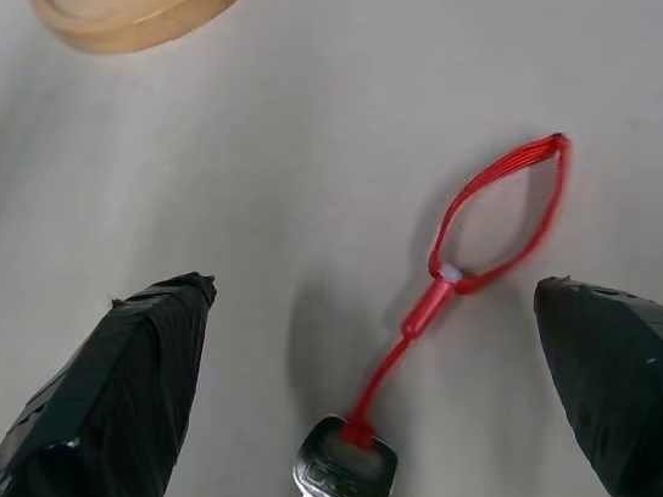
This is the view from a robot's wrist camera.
Please tell me whether the point at [625, 448] or the point at [451, 149] is farther from the camera.
[1] the point at [451, 149] [2] the point at [625, 448]
1
What depth does the camera see the point at [154, 23] at?
[1] 6.0 centimeters [2] 10.9 centimeters [3] 19.7 centimeters
3
Quick one: the point at [557, 208] nearer the lens than the point at [3, 271]?
[1] Yes [2] No
1
Please report the distance between the lens and the point at [432, 379].
[1] 11.3 centimeters [2] 3.6 centimeters [3] 6.4 centimeters
1
How far is the point at [432, 379] away from the point at [625, 448]?
[1] 4.7 centimeters [2] 7.0 centimeters
1
Does the point at [296, 204] lie beyond 35 centimeters of the camera?
[1] Yes [2] No
2
